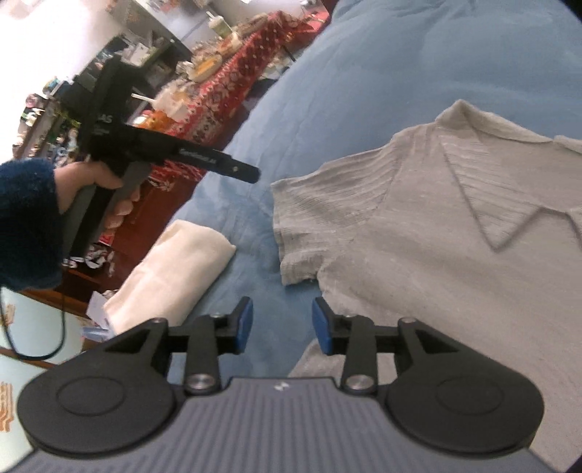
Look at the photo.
The point at (200, 357) is at a depth of 3 inches.
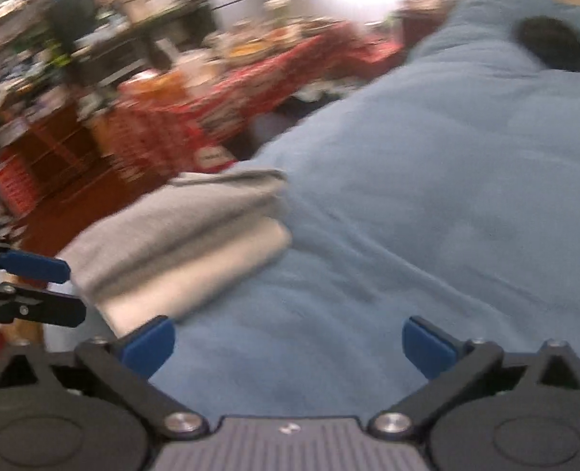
The point at (126, 259) is at a depth of 12 inches.
